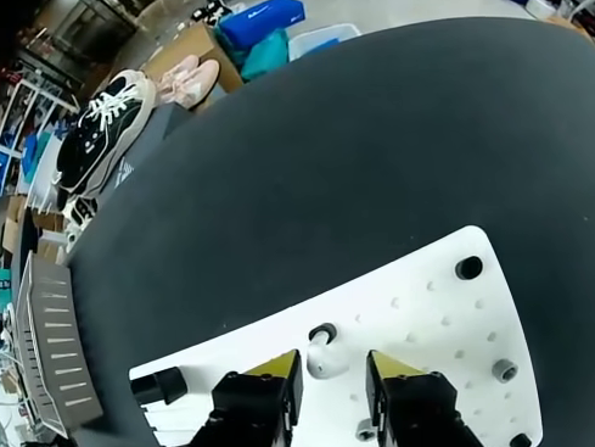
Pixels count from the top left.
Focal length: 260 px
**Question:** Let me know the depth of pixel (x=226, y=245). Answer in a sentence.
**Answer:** In camera coordinates, pixel (x=226, y=245) has a depth of 16.6 cm.

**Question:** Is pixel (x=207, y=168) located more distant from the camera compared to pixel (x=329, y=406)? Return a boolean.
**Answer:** true

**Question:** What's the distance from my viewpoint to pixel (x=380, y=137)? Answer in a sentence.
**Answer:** Seen from the camera, pixel (x=380, y=137) lies at a depth of 14.8 cm.

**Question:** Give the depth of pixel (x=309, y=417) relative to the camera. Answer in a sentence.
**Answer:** The depth at pixel (x=309, y=417) is 11.5 cm.

